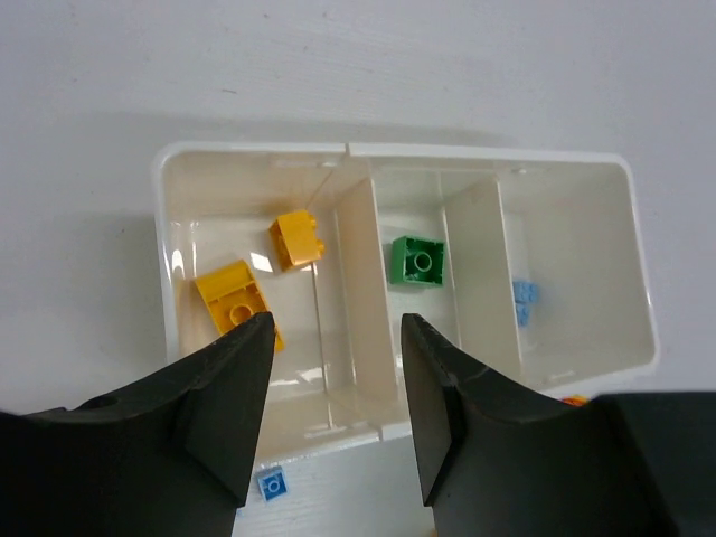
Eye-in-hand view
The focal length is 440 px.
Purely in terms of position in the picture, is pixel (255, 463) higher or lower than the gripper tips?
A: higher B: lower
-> B: lower
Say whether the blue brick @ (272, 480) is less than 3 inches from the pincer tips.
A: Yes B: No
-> B: No
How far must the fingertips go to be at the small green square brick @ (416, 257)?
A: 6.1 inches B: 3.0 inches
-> A: 6.1 inches
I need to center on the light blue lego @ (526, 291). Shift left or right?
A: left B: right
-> B: right
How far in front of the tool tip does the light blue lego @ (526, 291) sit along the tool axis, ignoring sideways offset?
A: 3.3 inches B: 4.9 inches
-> B: 4.9 inches
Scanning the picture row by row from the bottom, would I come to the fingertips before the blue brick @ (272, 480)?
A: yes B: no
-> B: no
